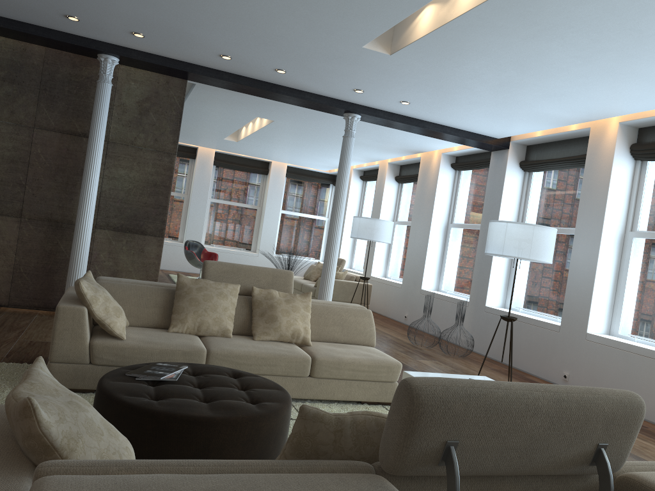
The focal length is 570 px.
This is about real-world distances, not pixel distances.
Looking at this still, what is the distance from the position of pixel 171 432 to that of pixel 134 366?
846 millimetres

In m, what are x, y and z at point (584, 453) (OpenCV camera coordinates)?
(0.73, 0.59, 1.60)

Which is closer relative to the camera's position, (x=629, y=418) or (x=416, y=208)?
(x=629, y=418)

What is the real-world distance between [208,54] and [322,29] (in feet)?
5.49

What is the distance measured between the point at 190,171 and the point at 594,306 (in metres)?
10.1

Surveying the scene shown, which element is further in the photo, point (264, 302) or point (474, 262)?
point (474, 262)

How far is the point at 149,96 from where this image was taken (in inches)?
261

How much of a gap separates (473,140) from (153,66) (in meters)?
4.19

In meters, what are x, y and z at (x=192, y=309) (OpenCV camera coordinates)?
(-1.03, 0.49, 4.34)

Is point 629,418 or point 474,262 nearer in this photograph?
point 629,418

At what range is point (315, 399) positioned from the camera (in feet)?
14.4

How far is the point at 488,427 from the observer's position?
4.77 feet

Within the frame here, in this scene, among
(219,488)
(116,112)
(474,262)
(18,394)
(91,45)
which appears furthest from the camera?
(474,262)

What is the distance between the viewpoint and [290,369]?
165 inches

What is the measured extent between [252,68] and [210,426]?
14.8ft

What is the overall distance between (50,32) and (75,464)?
5.83 meters

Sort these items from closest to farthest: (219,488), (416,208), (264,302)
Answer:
1. (219,488)
2. (264,302)
3. (416,208)

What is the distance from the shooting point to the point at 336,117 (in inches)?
317

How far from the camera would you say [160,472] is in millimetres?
1282

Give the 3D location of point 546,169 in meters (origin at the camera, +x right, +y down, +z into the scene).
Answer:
(2.92, -1.02, 7.57)

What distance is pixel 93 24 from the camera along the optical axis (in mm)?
5522

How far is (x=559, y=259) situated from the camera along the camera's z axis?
23.6 ft

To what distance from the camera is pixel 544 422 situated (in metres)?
1.51
